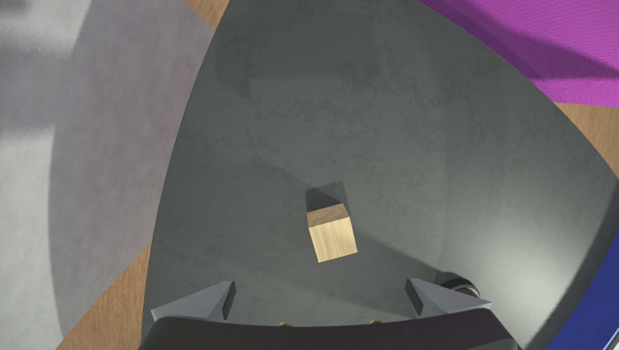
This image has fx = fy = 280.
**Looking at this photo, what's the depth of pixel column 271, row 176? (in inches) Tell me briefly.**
Roughly 11.8 inches from the viewpoint.

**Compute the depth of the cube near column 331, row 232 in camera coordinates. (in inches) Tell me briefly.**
That's 10.7 inches.

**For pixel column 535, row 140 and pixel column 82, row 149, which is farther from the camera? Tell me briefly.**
Pixel column 82, row 149 is further.

